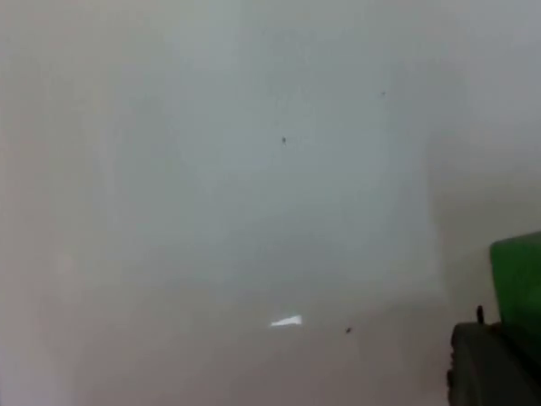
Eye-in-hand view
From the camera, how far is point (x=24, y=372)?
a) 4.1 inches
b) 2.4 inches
a) 4.1 inches
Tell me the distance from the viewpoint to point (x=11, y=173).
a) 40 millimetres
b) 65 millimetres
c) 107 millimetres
c) 107 millimetres
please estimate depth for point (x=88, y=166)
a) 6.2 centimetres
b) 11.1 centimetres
b) 11.1 centimetres
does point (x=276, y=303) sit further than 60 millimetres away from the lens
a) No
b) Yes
b) Yes
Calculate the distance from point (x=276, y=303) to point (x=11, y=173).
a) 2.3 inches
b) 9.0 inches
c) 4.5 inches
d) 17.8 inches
a) 2.3 inches
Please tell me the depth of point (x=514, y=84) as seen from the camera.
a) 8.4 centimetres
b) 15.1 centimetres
b) 15.1 centimetres
